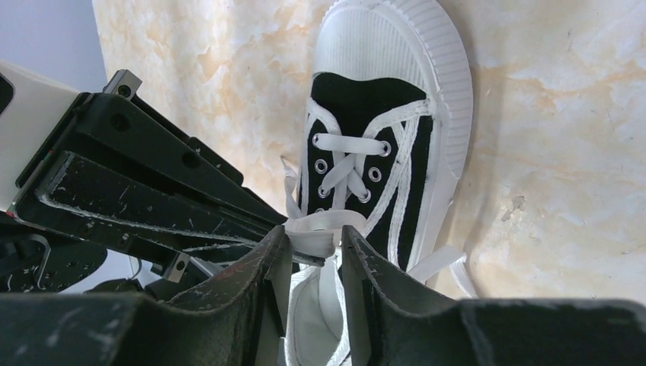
(1) Between the spot at pixel column 311, row 111 and the spot at pixel column 191, row 172, what's the distance? Use mm.
Solution: Somewhere around 81 mm.
(2) how far past the spot at pixel column 519, row 171 is the spot at pixel column 170, row 36, depth-wise
Use mm.
Solution: About 204 mm further away.
(3) Does the camera see the spot at pixel column 311, row 111 at a greater distance than the spot at pixel column 149, row 294?
Solution: nope
